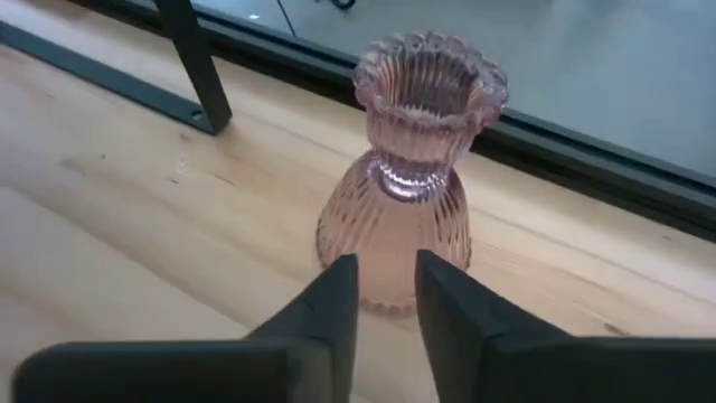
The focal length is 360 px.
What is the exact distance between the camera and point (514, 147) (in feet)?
0.631

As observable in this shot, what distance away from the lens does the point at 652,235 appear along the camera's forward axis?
17.4 cm

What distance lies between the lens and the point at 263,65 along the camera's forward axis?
0.226 meters

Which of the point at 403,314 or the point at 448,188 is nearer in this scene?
the point at 448,188

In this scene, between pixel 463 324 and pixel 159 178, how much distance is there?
166 mm

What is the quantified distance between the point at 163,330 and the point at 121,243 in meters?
0.048

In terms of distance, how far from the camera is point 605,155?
18.7 cm

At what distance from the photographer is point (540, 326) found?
2.53 inches

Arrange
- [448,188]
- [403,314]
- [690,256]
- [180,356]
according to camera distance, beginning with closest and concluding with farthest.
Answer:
[180,356] < [448,188] < [403,314] < [690,256]

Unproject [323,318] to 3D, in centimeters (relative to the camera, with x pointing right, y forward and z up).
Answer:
(-0.6, 6.4, -2.0)

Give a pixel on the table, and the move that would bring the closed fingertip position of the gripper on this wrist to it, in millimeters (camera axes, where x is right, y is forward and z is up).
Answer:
(134, 224), offset (-112, 57, 9)

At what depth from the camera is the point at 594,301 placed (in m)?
0.155

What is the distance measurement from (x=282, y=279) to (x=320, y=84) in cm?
12.0

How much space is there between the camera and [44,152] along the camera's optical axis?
0.615 feet

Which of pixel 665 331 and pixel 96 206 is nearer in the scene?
pixel 665 331

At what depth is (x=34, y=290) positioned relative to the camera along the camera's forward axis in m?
0.148

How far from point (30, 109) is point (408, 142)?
0.749ft

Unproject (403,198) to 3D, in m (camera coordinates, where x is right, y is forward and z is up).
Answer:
(0.016, 0.119, 0.002)
